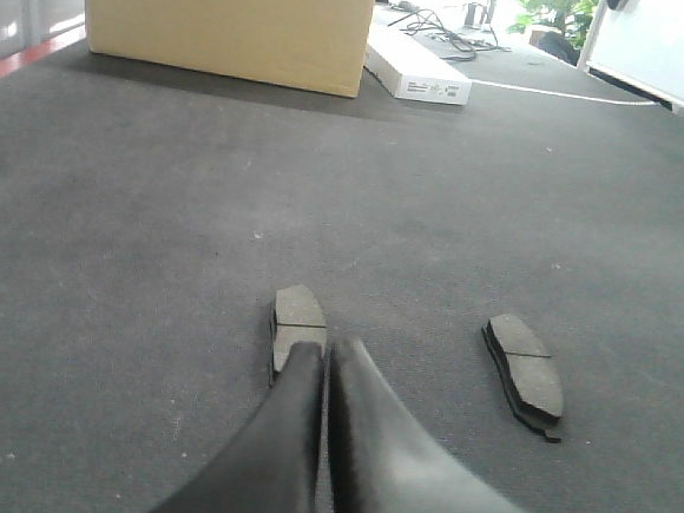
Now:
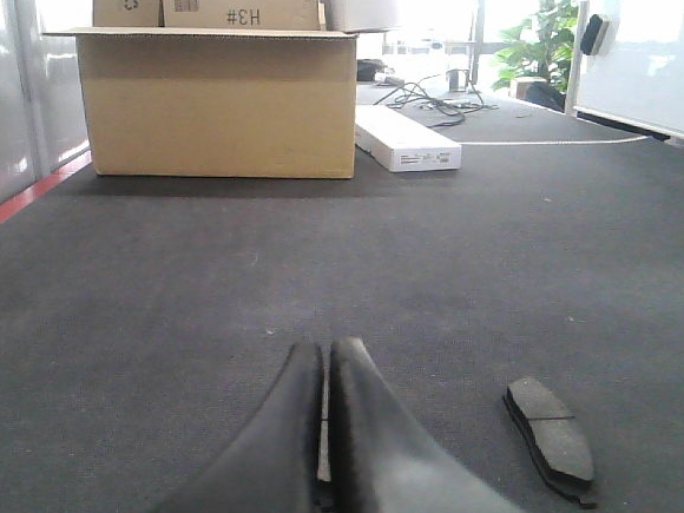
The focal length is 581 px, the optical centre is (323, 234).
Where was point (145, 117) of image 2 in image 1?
out of view
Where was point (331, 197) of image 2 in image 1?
[332, 113]
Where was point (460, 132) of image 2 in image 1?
[470, 69]
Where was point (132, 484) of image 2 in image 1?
[107, 360]
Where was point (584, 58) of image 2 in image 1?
[607, 12]
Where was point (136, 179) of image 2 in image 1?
[130, 64]
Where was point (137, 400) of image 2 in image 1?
[117, 281]
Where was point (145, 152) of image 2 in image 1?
[143, 36]
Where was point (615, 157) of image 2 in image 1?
[620, 118]
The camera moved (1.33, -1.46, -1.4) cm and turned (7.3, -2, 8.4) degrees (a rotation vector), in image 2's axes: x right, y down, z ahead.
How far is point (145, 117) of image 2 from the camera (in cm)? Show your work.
In image 1: out of view, so can't triangulate
Depth ≈ 100.2 cm
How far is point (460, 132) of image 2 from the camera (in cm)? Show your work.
In image 1: (470, 69)
Lens distortion: small
Corrected for the turn = (470, 69) rotated by (-7.3, 2, -8.4) degrees = (467, 125)
Shift in x = 467 - 460 = 7 px, too small to triangulate
Depth ≈ 154.0 cm
